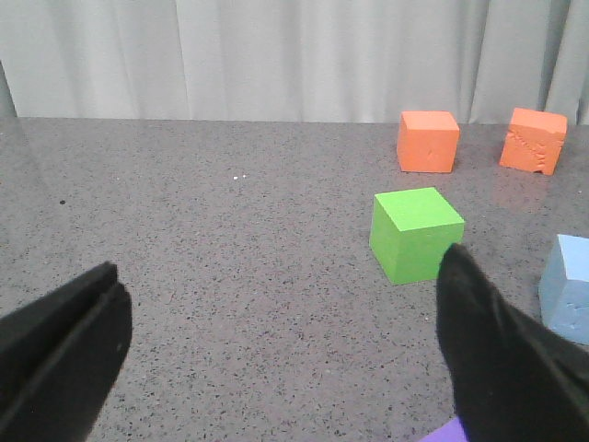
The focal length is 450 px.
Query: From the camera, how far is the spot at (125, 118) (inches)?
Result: Roughly 29.2 inches
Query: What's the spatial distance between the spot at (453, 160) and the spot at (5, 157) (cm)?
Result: Roughly 60.0 centimetres
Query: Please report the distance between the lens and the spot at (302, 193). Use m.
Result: Roughly 0.543 metres
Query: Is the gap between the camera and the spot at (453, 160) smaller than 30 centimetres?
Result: No
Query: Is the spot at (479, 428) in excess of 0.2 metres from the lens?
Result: No
